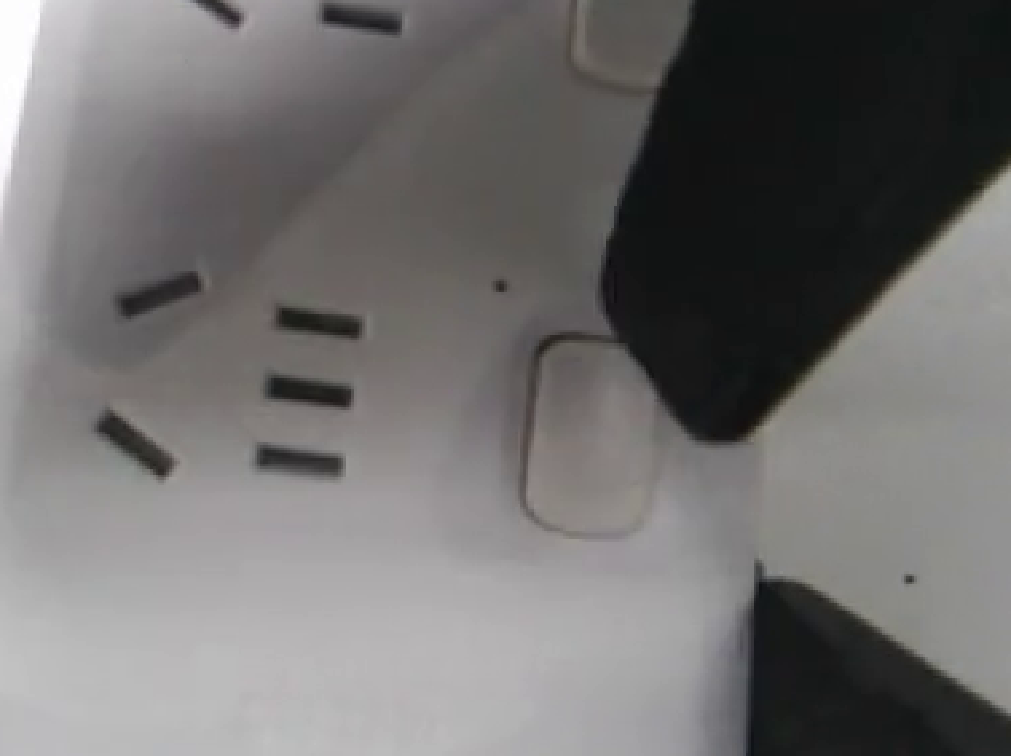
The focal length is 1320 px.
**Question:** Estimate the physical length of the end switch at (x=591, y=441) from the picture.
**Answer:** The maximum extent of the end switch at (x=591, y=441) is roughly 0.017 metres.

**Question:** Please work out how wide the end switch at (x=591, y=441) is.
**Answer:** For the end switch at (x=591, y=441), the width is 0.012 metres.

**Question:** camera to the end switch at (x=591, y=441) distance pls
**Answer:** From where the picture was taken, the end switch at (x=591, y=441) is about 0.109 metres away.

